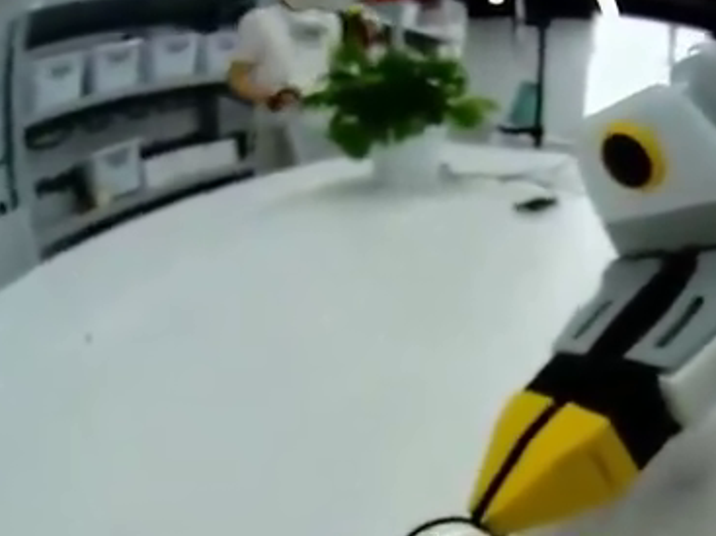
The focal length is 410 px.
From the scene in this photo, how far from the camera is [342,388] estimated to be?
23.9 cm

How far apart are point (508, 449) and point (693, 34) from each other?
5.300 meters

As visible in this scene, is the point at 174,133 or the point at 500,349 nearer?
the point at 500,349

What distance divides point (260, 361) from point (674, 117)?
269 mm

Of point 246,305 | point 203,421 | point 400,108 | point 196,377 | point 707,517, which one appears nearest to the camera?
point 707,517

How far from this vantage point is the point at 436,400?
8.61 inches

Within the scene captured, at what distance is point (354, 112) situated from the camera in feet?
2.451

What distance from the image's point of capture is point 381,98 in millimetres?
721

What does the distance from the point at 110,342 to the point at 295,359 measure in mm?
204

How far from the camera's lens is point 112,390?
0.263m

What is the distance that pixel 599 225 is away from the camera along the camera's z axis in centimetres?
53.7

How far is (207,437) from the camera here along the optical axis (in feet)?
0.686

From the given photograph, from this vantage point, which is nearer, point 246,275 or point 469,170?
point 246,275

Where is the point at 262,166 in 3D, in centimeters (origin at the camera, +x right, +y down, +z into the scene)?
(-61.7, -64.4, 252.7)

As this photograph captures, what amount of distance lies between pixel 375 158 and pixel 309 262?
42.7cm

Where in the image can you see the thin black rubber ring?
[432, 535]

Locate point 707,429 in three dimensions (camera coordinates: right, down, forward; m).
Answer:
(0.192, 0.084, 0.157)

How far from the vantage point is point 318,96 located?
74.6cm
